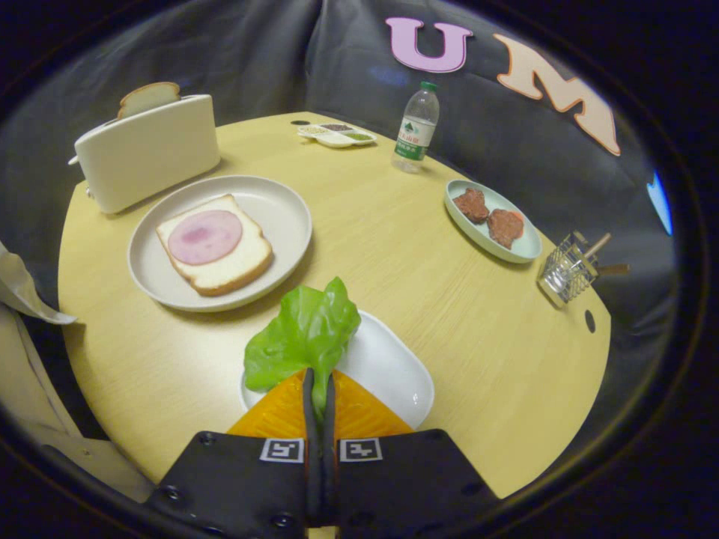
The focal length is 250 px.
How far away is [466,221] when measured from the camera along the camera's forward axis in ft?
1.065

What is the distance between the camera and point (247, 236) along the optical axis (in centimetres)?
22.8

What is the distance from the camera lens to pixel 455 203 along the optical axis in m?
0.370

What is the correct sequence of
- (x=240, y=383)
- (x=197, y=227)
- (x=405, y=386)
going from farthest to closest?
1. (x=197, y=227)
2. (x=405, y=386)
3. (x=240, y=383)

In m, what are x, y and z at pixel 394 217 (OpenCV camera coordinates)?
(0.050, -0.083, 0.336)

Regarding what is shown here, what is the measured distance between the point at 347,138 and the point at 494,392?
0.578m

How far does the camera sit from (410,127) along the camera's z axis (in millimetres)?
363

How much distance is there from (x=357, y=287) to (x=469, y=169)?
57.6cm

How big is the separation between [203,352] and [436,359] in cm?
21.2

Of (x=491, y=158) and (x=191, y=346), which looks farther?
(x=491, y=158)

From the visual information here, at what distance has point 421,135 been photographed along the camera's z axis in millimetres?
371

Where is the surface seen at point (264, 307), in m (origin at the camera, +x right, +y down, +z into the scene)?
(-0.086, 0.040, 0.209)

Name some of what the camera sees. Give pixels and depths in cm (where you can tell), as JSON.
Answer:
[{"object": "leafy greens", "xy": [303, 338]}, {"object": "toaster", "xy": [148, 150], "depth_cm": 20.0}, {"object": "ham slice", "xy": [204, 236], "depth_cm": 21.3}, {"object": "plate", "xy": [279, 217], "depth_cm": 27.2}, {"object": "white tray", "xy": [388, 367], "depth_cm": 19.0}]

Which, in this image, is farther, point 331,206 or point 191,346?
point 331,206

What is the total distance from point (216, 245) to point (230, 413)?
0.178 metres

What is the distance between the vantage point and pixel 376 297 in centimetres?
24.4

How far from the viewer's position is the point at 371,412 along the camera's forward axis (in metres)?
0.091

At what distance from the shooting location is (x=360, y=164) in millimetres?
429
